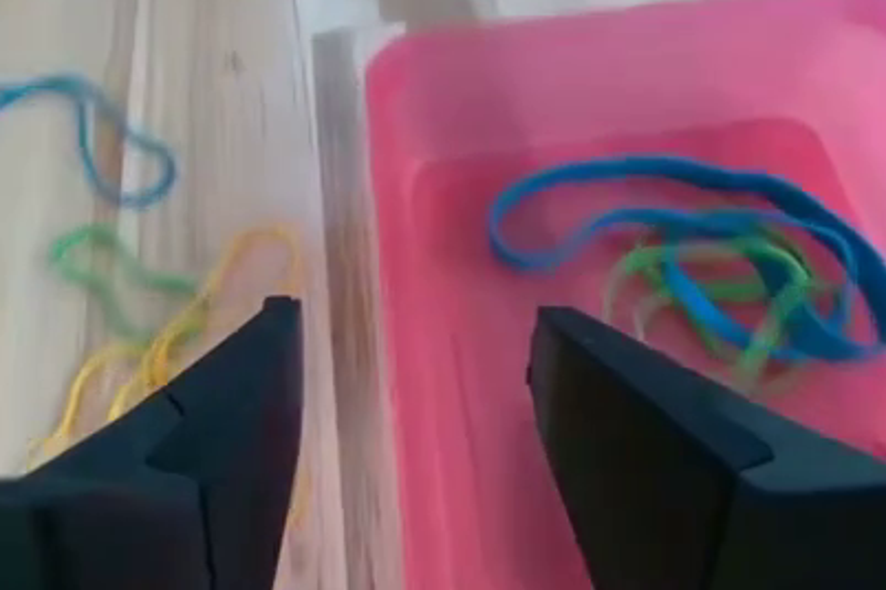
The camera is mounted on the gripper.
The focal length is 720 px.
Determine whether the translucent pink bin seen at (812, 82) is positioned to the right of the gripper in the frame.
yes
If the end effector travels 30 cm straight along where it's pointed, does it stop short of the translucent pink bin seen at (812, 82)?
no
